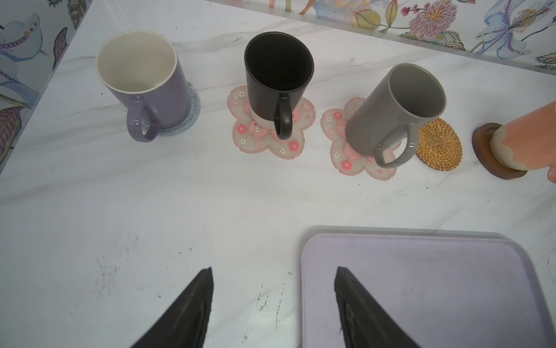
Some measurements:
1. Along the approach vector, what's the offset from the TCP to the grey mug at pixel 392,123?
approx. 19.0 centimeters
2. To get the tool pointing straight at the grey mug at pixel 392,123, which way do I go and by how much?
right: 15.3 centimeters and up: 2.3 centimeters
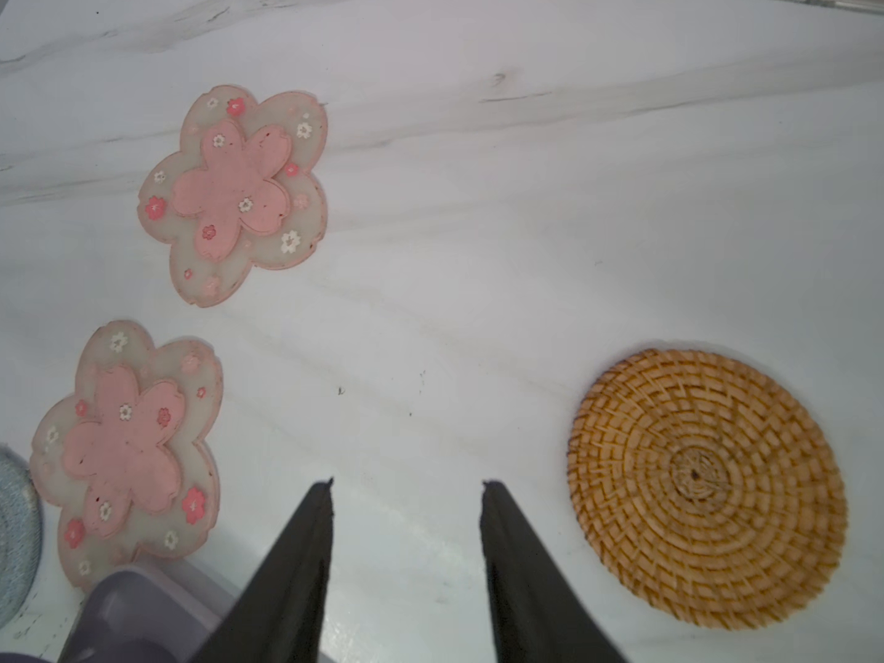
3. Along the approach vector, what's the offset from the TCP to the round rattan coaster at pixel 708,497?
approx. 6.1 centimeters
